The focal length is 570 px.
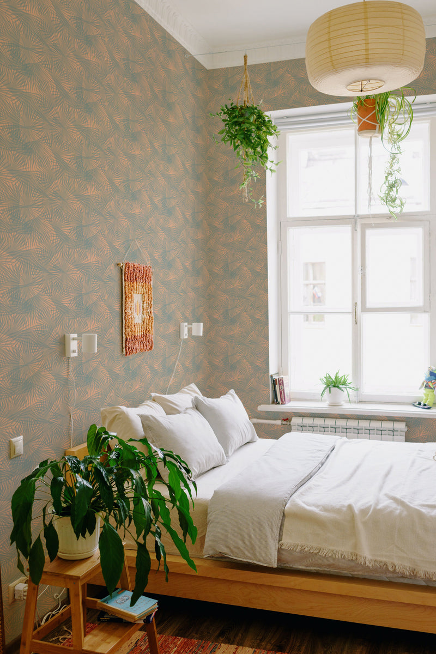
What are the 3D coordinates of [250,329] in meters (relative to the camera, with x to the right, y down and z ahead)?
(0.26, 0.02, 4.50)

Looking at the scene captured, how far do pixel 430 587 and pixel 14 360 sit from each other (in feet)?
6.20

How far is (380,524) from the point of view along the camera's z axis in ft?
7.39

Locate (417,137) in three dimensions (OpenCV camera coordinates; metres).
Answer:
(1.53, -1.45, 4.36)

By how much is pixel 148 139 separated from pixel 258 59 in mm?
1425

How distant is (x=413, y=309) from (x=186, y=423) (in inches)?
91.2

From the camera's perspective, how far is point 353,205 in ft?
14.8

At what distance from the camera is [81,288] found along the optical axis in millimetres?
2812

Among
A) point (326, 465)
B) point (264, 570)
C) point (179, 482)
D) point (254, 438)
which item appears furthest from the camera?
point (254, 438)

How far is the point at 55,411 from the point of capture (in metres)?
2.61

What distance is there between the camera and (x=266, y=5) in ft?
12.3

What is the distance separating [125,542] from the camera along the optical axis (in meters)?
2.56

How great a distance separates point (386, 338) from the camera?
4.49m

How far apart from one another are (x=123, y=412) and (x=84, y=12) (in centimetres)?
199

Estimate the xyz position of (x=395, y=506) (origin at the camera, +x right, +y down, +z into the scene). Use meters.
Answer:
(0.72, 0.72, 2.30)

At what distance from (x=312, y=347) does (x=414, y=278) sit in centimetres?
96

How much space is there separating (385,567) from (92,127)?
2.44 meters

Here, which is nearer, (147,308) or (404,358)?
(147,308)

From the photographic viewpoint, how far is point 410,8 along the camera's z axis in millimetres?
2049

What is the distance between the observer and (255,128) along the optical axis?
3.57 metres

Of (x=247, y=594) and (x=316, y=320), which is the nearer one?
(x=247, y=594)

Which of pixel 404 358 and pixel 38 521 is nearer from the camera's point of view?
pixel 38 521

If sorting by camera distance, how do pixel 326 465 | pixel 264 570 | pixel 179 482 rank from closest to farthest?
pixel 179 482, pixel 264 570, pixel 326 465
